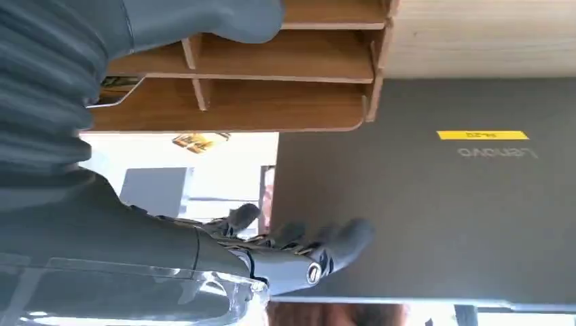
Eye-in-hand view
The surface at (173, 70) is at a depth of 15.3 centimetres.
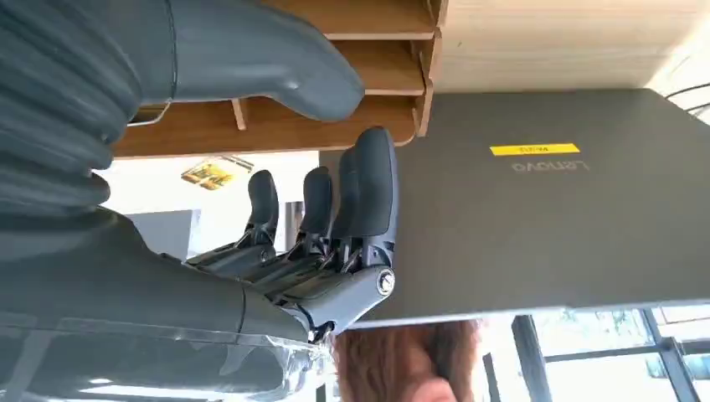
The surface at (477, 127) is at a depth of 32.2 centimetres.
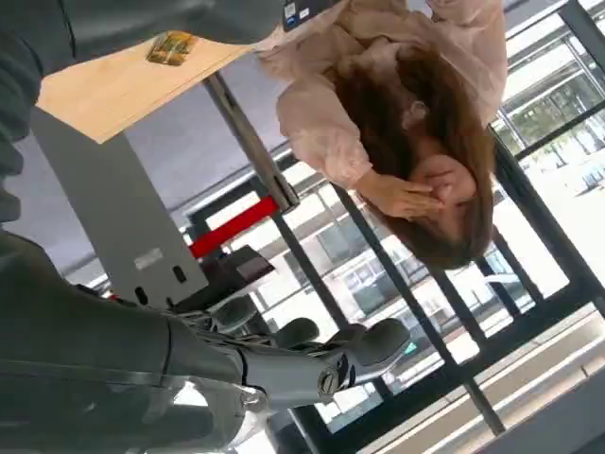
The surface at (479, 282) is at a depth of 358.4 centimetres.
